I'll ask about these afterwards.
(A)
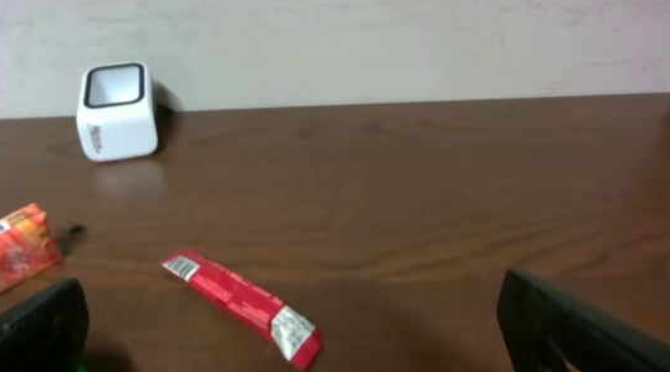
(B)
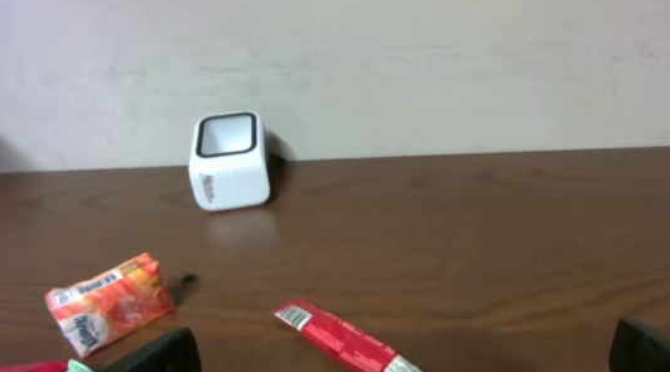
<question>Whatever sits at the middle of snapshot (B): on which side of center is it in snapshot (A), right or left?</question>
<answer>Left.</answer>
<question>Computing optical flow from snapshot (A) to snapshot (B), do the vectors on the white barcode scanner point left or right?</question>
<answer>Right.</answer>
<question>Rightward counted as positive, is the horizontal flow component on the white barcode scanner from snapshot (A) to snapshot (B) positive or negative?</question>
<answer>Positive.</answer>
